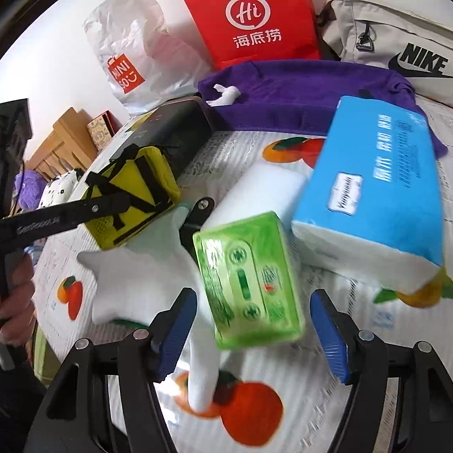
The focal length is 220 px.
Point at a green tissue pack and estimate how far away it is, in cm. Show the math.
Pixel: (253, 275)
Endpoints: (205, 293), (294, 271)
Size in the image = √((294 - 205)² + (293 - 271)²) = 92 px
Actual size ≈ 4.8 cm
Depth = focal length × actual size / size in the image = 220 × 4.8 / 92 = 11.5 cm
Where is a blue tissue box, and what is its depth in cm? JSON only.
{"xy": [378, 185], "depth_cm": 10.2}
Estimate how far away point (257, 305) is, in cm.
10.5
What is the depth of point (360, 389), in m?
0.05
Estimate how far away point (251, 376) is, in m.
0.12
